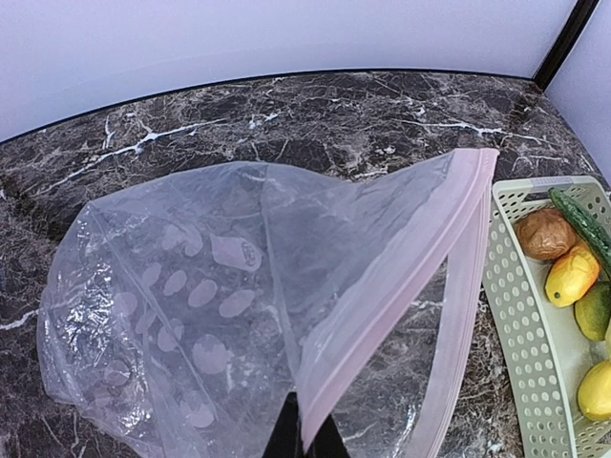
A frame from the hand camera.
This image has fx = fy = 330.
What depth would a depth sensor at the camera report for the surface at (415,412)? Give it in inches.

9.9 inches

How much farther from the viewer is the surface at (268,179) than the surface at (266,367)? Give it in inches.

3.6 inches

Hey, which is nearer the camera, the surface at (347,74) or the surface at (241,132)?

the surface at (241,132)

